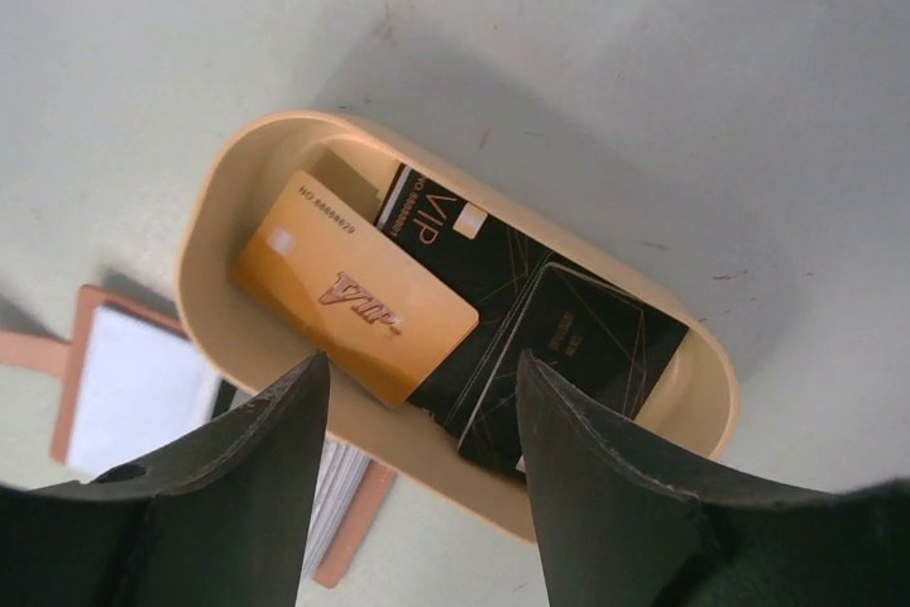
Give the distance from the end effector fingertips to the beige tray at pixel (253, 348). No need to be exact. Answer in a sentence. The straight-line distance between the gripper tips and the beige tray at pixel (253, 348) is 9 cm.
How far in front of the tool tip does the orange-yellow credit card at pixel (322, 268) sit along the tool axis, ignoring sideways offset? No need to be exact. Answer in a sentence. Projected onto the approach axis, the distance from the fingertips to the orange-yellow credit card at pixel (322, 268) comes to 6 cm.
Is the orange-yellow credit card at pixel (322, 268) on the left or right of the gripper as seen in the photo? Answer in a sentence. The side of the gripper that the orange-yellow credit card at pixel (322, 268) is on is the left.
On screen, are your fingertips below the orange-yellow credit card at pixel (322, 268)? Yes.
